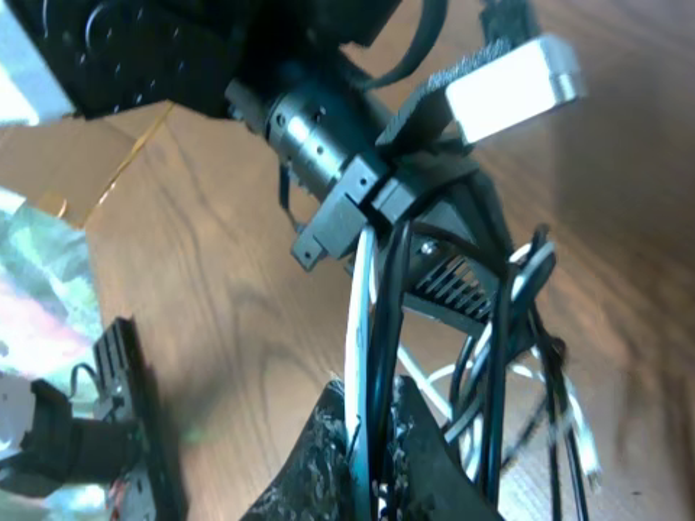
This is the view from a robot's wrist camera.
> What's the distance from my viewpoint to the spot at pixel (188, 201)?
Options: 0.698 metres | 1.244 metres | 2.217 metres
0.698 metres
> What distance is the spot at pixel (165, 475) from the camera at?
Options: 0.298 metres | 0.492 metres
0.492 metres
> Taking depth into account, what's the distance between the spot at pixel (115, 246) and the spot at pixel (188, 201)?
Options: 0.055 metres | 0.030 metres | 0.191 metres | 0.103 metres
0.191 metres
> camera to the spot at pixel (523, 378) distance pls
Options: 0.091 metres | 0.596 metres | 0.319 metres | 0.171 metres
0.319 metres
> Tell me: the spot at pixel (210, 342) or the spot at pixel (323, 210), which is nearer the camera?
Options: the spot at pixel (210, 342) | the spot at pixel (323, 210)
the spot at pixel (323, 210)
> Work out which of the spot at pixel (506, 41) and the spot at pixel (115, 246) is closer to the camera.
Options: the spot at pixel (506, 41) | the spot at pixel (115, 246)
the spot at pixel (506, 41)
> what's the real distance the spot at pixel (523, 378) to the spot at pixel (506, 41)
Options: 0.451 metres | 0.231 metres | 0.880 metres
0.231 metres
